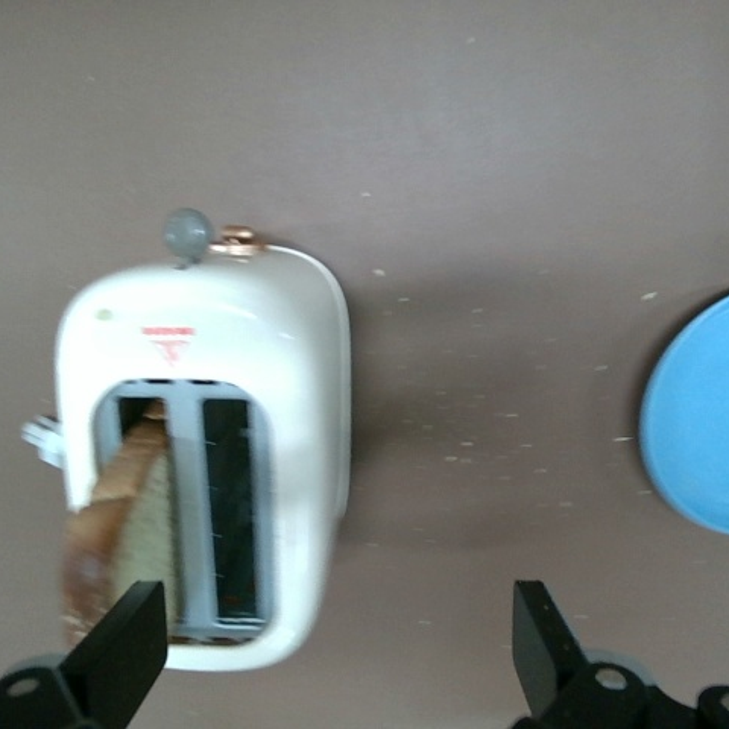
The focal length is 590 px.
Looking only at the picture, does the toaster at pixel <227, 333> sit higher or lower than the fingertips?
Higher
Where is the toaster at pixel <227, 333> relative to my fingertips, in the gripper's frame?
Left 0.060 metres / up 0.070 metres / forward 0.114 metres
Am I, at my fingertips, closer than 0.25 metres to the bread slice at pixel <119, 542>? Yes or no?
Yes
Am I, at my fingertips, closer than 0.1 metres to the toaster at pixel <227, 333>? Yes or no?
No
